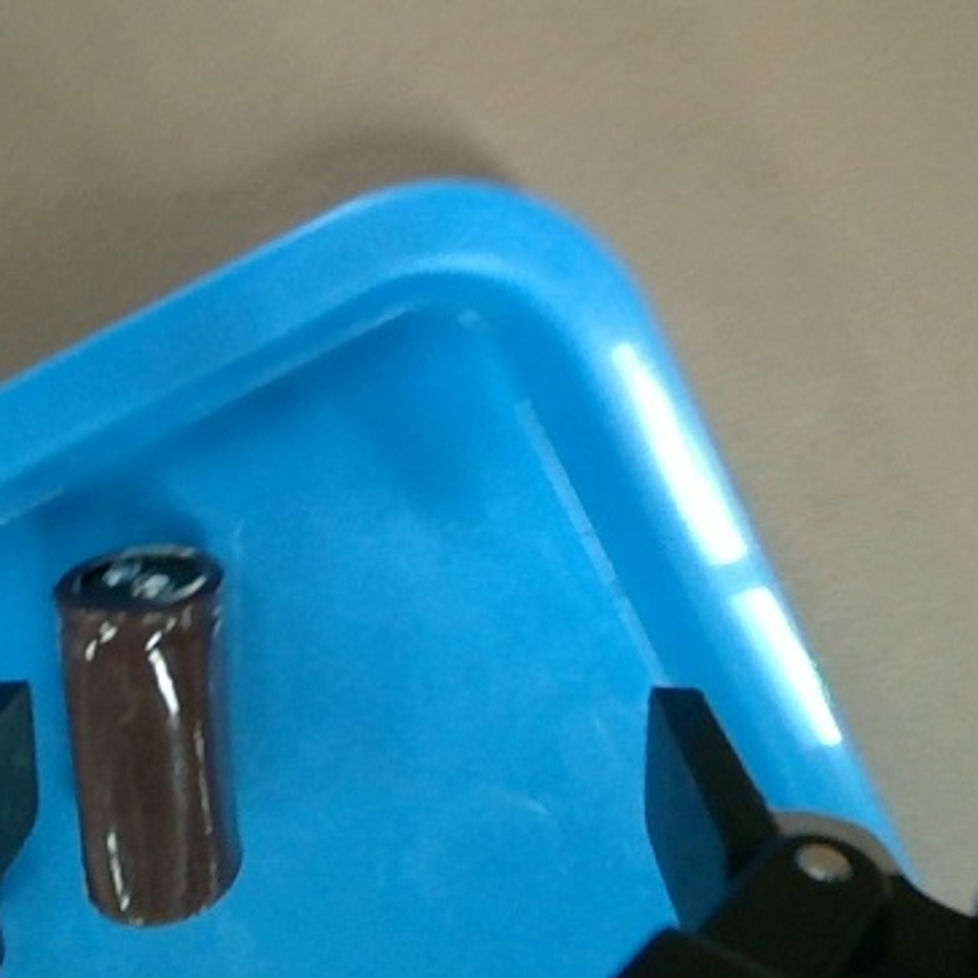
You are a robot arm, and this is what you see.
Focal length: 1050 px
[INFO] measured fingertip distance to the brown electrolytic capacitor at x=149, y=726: 1.2 in
